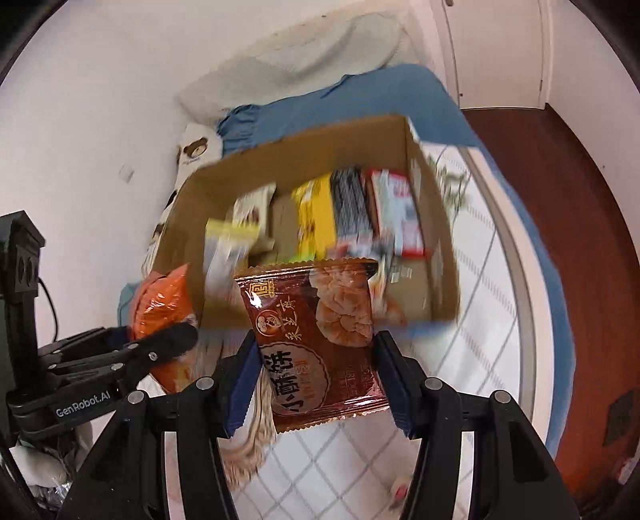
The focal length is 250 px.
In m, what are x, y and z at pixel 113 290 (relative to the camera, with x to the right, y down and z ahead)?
(-0.894, 0.084, 0.823)

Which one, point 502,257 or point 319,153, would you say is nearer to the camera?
point 502,257

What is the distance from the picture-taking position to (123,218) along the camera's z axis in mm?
896

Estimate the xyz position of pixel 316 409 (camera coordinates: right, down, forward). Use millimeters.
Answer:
(-1, 66, 106)

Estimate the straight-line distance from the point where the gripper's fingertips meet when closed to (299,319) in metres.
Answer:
0.03

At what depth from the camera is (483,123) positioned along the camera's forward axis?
1190 millimetres

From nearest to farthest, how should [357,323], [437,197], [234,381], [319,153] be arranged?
[234,381]
[357,323]
[437,197]
[319,153]

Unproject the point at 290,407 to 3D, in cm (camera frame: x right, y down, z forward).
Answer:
(-1.3, 6.5, 10.6)

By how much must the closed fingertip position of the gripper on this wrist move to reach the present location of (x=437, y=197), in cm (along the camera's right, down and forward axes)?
(11.8, -11.0, 9.2)

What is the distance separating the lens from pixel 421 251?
29.2cm

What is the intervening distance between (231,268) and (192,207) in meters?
0.11

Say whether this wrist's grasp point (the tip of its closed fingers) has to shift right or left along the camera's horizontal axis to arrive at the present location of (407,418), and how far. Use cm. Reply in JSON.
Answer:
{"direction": "right", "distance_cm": 2.8}

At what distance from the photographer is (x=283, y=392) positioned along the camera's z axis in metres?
0.11

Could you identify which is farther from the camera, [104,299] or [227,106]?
[227,106]

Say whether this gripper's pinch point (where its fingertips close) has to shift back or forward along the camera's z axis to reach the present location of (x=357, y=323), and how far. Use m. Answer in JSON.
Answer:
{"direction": "back", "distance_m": 0.025}

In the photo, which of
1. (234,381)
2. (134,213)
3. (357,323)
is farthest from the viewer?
(134,213)

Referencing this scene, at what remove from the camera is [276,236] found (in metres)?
0.37

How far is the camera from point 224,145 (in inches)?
49.54

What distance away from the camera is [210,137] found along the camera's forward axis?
1.21 metres

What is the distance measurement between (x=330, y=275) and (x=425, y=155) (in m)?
0.22

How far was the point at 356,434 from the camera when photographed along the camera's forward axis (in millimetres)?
252

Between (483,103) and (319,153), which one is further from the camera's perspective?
(483,103)

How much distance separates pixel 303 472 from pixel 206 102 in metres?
1.84

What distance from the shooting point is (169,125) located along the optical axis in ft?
3.79

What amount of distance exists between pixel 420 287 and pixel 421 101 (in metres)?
1.01

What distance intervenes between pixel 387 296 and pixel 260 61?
1.49 metres

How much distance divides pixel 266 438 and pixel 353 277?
1.045 ft
